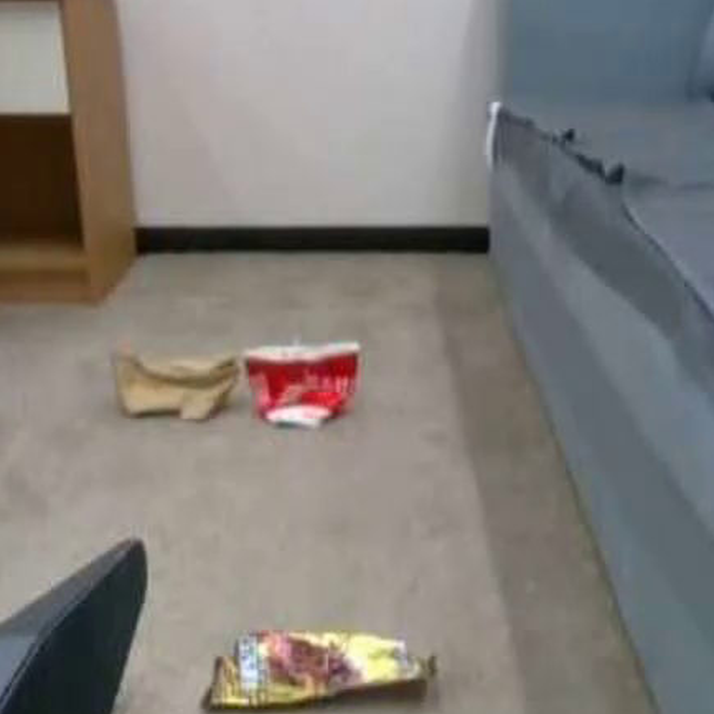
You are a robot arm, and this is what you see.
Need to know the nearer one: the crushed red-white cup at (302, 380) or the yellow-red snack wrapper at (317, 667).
The yellow-red snack wrapper

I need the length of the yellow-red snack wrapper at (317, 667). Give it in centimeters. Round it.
Around 20 cm

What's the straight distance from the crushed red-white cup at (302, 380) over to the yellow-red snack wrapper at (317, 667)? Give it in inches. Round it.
Around 20 in

